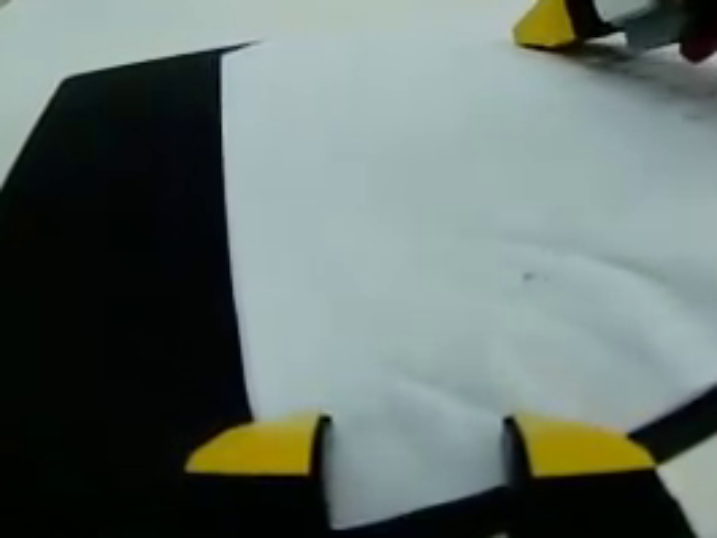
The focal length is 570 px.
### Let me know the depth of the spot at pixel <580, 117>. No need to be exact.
Roughly 23 cm

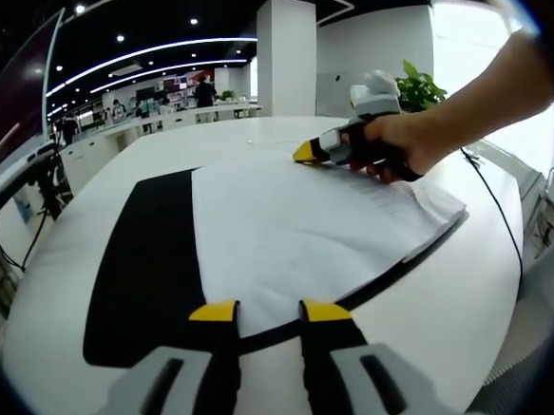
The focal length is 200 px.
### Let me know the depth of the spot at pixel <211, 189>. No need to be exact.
Roughly 26 cm

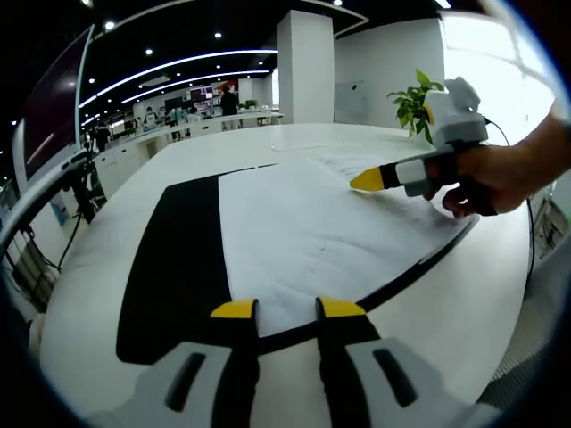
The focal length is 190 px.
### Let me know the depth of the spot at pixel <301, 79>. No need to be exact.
Roughly 223 cm

